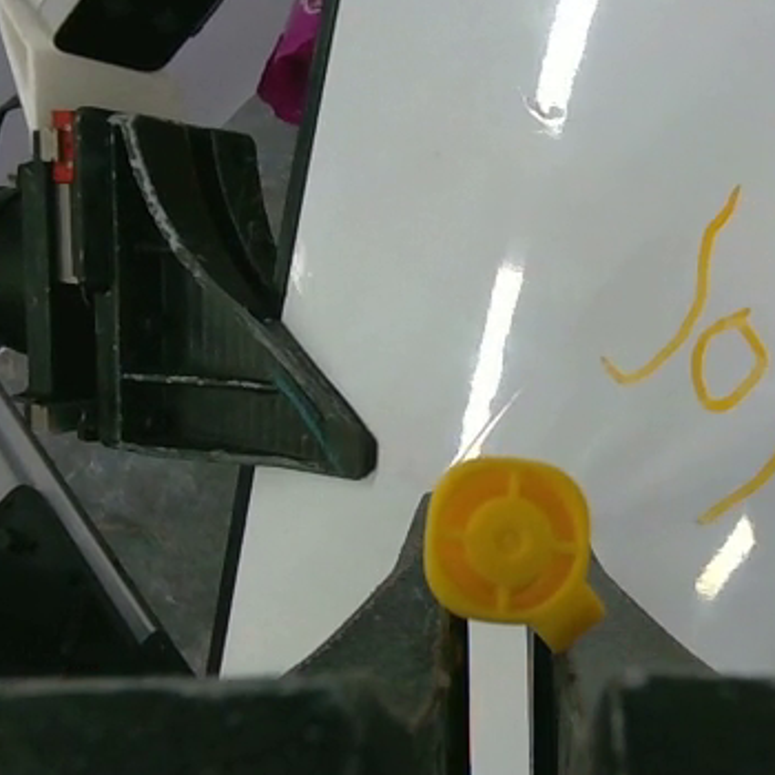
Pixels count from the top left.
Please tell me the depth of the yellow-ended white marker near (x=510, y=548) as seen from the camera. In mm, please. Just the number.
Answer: 82
